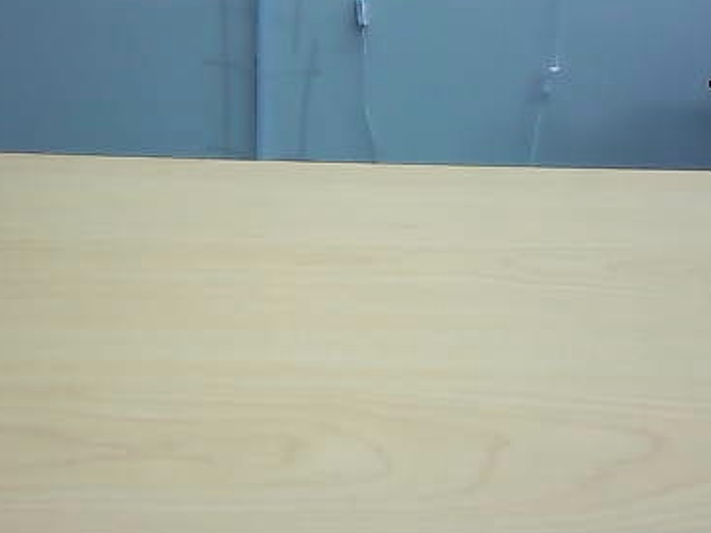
The distance between the lens and the spot at pixel (328, 409) is 416 mm.
In the comparison between the spot at pixel (483, 106) and the spot at pixel (552, 271), the closer to the camera is the spot at pixel (552, 271).
The vector from the spot at pixel (328, 409) to the spot at pixel (148, 242) has a length of 222 mm.
The spot at pixel (148, 242) appears at a camera distance of 577 mm.
In camera coordinates, the spot at pixel (112, 470) has a depth of 367 mm.
The direct distance between the spot at pixel (483, 106) and the spot at pixel (112, 470) works out to 1767 mm.
The spot at pixel (190, 357) appears at a camera distance of 452 mm.
The real-world distance between the spot at pixel (552, 271) and the spot at pixel (190, 357) is approximately 246 mm.
